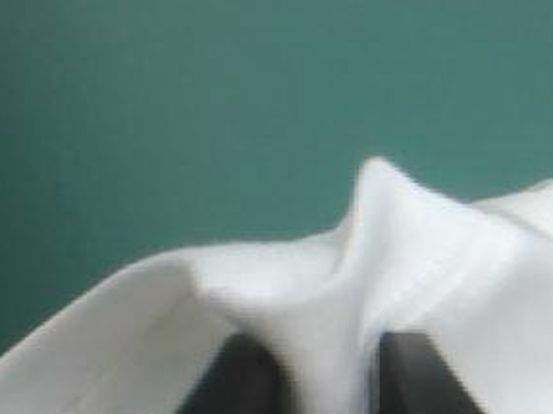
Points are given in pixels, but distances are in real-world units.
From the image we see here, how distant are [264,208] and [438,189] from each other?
4.4 centimetres

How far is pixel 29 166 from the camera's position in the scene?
239 millimetres

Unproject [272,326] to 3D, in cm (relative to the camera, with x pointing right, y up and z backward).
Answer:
(0.0, -1.4, -11.6)

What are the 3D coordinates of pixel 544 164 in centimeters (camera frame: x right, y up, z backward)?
(6.9, 1.1, -24.2)

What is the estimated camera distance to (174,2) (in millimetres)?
260

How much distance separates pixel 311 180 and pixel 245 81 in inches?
1.31

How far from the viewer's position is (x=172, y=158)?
241 mm

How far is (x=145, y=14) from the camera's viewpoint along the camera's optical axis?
0.258 metres

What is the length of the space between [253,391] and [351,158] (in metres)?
0.147

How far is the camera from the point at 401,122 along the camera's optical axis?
246mm

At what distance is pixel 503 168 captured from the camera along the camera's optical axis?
0.242 meters

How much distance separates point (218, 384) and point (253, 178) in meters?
0.140

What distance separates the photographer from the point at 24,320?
0.224 m

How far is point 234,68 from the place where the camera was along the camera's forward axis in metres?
0.252

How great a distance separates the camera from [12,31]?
0.255 meters

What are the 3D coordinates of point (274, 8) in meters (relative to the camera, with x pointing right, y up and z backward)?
(-0.001, 0.055, -0.259)
